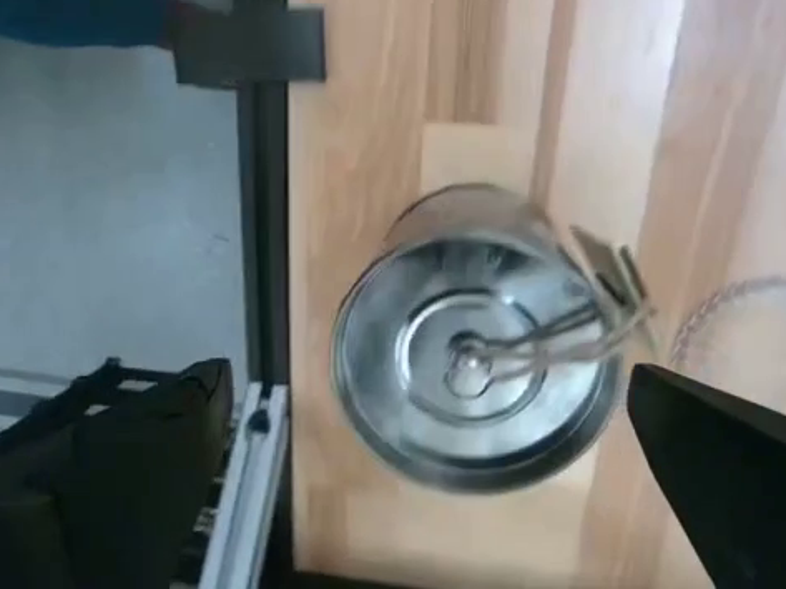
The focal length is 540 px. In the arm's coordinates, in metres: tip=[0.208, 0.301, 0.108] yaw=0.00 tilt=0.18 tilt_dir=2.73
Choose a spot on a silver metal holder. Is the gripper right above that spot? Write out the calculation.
Silver metal holder: at (474, 358)
Where the gripper would land: (443, 333)
Error right in the image ≈ 0.008 m
Error up in the image ≈ -0.006 m
Image right, in the arm's axes = (cos(yaw), sin(yaw)) = (cos(0.00), sin(0.00)) = (1.000, 0.000)
Image up, in the arm's axes = (-sin(yaw), cos(yaw)) = (0.000, 1.000)
Move = error right × image right + error up × image up = 0.008 × (1.000, 0.000) + (-0.006) × (0.000, 1.000) = (0.008, -0.006) m
New position = tip + move = (0.208, 0.301) + (0.008, -0.006) = (0.216, 0.295) m
Length of the move = √(0.008² + (-0.006)²) = 0.010 m
Lined up (within 0.02 m)? 0.010 < 0.02, so yes
